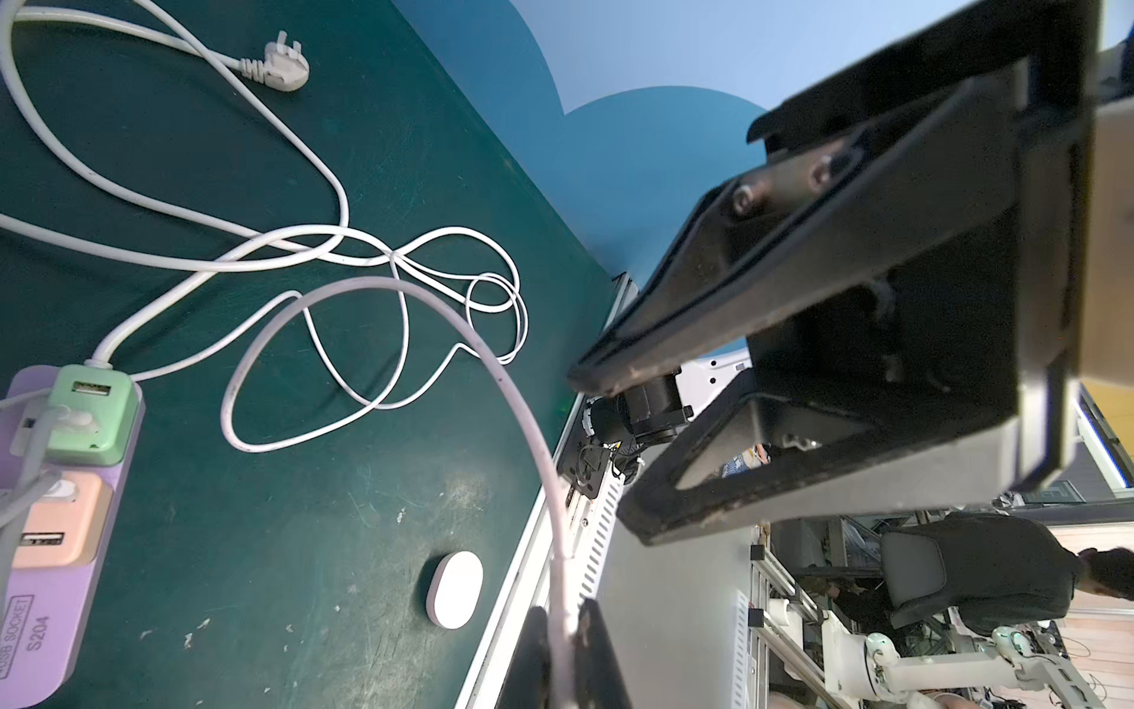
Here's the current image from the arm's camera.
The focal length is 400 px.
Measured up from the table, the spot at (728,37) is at 28.2 centimetres.
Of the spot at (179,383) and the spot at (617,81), the spot at (179,383) is lower.
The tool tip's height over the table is 28.5 centimetres.
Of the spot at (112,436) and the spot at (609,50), the spot at (112,436) is lower.
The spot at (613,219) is 5.2 centimetres above the table.
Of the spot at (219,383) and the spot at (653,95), the spot at (653,95) is higher.
